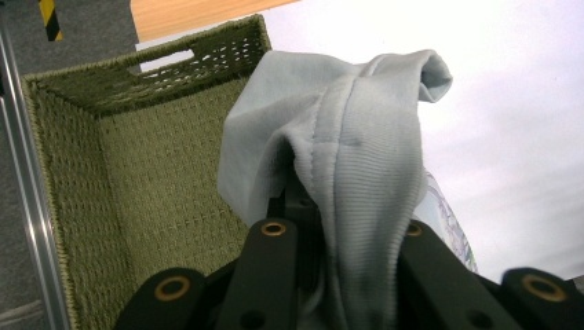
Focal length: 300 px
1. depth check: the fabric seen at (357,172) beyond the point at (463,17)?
nope
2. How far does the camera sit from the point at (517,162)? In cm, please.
42.8 cm.
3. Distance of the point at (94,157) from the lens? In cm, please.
Estimated at 38.7 cm.
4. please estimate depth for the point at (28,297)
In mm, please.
About 1040 mm.
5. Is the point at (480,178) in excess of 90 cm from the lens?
nope
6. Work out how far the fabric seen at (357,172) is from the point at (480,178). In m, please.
That's roughly 0.431 m.
